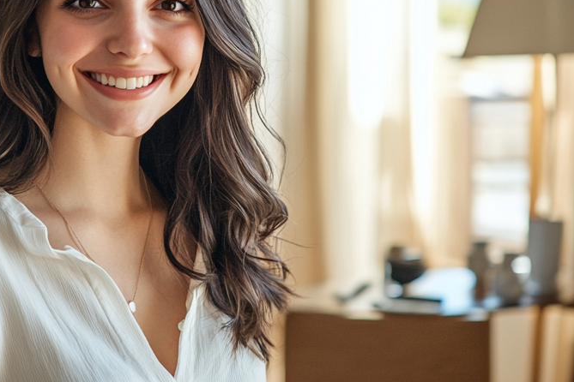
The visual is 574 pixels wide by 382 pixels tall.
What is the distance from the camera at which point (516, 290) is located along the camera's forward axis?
10.6 ft

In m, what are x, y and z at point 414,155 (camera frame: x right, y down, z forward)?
(0.52, -0.15, 4.52)

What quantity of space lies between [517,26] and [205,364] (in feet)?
6.84

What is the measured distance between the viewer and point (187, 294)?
1353mm

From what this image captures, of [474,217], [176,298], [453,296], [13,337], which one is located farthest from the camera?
[474,217]

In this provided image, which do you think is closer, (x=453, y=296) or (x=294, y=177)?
(x=453, y=296)

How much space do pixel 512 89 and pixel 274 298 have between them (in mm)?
3103

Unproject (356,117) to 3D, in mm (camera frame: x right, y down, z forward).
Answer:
(301, -321, 4804)

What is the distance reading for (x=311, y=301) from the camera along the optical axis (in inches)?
129

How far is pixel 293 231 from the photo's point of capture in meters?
5.19

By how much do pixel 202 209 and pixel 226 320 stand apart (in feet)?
0.50

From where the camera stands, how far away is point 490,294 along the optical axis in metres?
3.28

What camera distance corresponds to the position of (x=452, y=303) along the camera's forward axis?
3.16m

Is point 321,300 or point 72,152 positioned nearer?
point 72,152

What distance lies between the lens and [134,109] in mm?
1187

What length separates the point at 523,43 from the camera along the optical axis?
3.12 meters

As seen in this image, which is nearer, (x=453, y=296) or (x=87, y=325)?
(x=87, y=325)

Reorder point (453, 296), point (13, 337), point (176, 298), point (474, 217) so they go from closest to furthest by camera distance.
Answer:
point (13, 337) < point (176, 298) < point (453, 296) < point (474, 217)

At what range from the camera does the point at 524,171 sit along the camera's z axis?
4463 millimetres

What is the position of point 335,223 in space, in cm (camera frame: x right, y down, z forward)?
(21, 15, 496)

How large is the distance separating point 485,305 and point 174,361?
78.8 inches

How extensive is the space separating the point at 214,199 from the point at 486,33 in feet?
6.31

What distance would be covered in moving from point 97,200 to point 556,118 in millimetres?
2870
